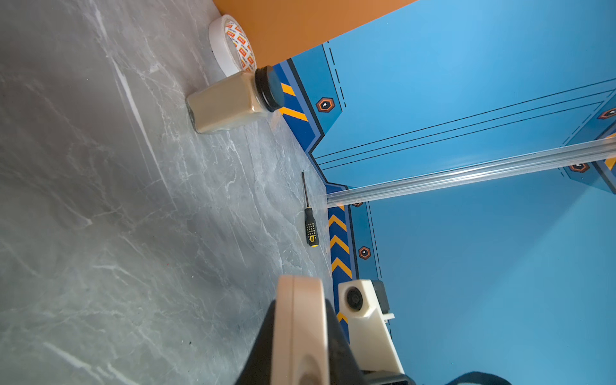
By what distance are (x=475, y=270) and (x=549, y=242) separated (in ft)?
0.678

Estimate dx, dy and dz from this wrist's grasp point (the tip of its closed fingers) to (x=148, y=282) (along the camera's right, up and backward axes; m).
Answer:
(-0.126, -0.022, -0.086)

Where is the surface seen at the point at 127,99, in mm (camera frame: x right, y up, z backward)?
(-153, 74, -191)

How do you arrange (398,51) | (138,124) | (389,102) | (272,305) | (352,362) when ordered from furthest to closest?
1. (389,102)
2. (398,51)
3. (138,124)
4. (272,305)
5. (352,362)

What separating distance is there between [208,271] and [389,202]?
0.764m

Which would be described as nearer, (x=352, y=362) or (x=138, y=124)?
(x=352, y=362)

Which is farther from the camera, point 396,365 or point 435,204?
point 435,204

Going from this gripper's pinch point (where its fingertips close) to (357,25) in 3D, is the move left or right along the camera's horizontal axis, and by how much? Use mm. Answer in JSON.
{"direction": "right", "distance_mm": 102}

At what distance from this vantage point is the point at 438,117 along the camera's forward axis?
1.870 feet

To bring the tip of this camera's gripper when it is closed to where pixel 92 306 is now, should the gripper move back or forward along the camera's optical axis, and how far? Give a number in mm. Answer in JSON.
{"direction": "forward", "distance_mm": 51}

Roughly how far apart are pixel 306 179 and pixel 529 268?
0.685 m

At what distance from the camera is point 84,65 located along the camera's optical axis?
164 millimetres

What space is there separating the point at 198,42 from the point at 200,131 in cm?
12.9

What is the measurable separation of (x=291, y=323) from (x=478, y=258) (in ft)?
2.768

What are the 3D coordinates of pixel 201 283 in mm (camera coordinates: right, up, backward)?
(-105, -94, -229)

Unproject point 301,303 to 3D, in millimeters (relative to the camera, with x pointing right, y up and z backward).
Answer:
(0, -34, -67)

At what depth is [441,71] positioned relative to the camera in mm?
456

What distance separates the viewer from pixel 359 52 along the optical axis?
1.383ft

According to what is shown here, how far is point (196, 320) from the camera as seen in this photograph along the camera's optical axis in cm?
21.6

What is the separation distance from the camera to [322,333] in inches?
2.48

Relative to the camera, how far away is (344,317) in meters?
0.647

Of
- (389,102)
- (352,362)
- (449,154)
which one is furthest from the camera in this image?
(449,154)

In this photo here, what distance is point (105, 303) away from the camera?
0.497ft

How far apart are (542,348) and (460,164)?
506 millimetres

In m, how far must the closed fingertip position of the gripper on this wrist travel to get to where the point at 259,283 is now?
0.254

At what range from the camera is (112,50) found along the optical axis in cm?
18.5

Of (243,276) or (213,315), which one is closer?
(213,315)
